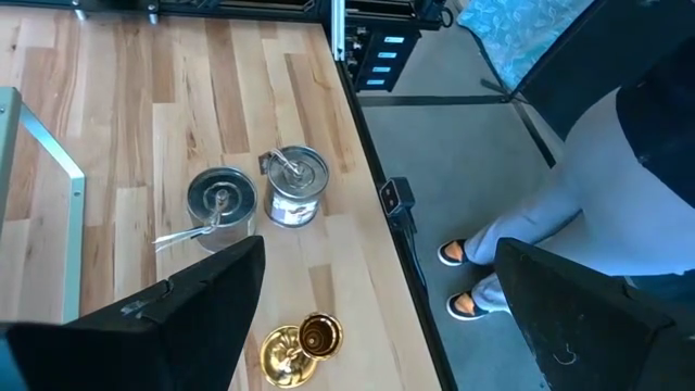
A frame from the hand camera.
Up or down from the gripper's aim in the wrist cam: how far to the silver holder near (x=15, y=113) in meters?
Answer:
up by 0.019 m
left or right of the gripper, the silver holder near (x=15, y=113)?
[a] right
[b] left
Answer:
b
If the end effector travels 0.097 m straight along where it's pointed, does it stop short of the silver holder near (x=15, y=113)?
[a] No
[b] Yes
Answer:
b
